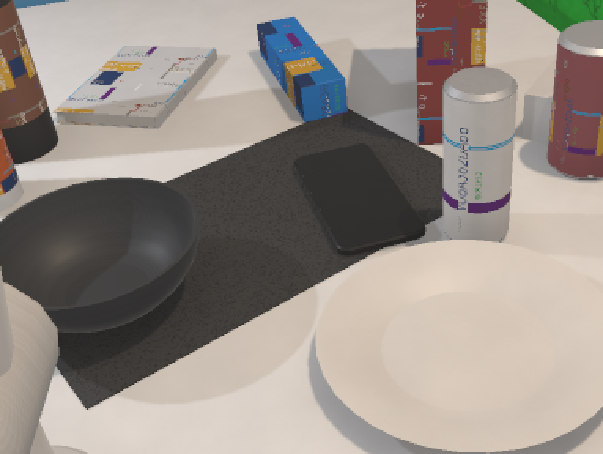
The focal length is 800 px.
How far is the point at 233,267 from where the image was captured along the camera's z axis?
0.644 metres

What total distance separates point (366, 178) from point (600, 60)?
219 millimetres

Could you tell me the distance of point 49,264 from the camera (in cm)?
65.1

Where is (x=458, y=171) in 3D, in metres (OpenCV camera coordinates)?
(0.118, -0.042, 0.595)

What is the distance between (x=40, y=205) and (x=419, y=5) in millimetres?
359

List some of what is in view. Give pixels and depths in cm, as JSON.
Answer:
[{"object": "can", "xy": [477, 153], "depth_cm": 58.0}, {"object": "bowl", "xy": [99, 249], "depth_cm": 66.8}, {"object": "book", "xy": [137, 87], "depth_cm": 91.1}]

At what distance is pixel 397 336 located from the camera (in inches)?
21.82

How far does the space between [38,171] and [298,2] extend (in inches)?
18.91

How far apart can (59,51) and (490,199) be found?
676 millimetres

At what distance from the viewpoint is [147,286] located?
1.799 feet

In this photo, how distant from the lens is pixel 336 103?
829 millimetres

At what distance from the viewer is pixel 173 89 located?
0.899 metres

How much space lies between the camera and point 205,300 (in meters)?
0.614

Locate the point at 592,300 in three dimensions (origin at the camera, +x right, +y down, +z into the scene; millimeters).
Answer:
(202, 51, 543)

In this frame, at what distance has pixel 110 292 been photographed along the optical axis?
2.060 feet
